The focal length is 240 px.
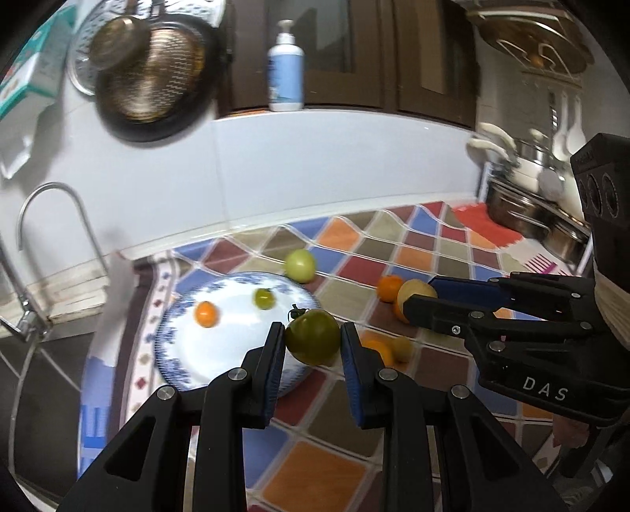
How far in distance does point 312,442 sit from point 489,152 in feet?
2.79

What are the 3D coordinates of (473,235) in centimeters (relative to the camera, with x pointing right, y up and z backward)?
(38.2, 7.7, -47.9)

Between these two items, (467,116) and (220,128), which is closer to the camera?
(220,128)

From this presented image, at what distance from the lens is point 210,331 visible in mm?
281

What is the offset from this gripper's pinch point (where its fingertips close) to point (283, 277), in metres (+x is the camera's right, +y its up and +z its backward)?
(-0.042, 0.020, -0.225)

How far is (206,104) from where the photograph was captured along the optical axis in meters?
0.29

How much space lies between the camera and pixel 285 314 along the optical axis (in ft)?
1.00

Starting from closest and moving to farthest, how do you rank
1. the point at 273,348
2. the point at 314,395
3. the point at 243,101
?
the point at 273,348 → the point at 314,395 → the point at 243,101

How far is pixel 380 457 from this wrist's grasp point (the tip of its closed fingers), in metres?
0.15

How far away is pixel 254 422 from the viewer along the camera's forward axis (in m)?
0.07

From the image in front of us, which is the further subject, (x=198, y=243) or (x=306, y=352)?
(x=198, y=243)

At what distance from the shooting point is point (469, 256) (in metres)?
0.41

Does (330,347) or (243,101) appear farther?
(243,101)

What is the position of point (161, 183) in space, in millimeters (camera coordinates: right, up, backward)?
(-257, 143, -335)

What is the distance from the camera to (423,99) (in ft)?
1.52

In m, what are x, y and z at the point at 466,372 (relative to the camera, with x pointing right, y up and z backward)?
(0.177, -0.121, -0.218)

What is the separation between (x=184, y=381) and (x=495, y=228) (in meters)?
0.76

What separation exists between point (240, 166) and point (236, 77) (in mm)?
187

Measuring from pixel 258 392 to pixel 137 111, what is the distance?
386 millimetres

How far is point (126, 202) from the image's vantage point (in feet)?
1.06

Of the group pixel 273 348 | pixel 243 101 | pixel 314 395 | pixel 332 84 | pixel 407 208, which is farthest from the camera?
pixel 407 208

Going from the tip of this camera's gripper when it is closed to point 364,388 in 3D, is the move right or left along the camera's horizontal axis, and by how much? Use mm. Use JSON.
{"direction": "right", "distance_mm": 18}

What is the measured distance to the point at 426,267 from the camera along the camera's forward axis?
389 mm

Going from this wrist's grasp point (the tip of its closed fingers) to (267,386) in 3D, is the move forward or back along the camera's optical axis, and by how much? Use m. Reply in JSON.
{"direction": "back", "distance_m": 0.054}

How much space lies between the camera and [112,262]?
291 mm

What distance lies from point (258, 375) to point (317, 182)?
41.5 centimetres

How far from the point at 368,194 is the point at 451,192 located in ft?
0.94
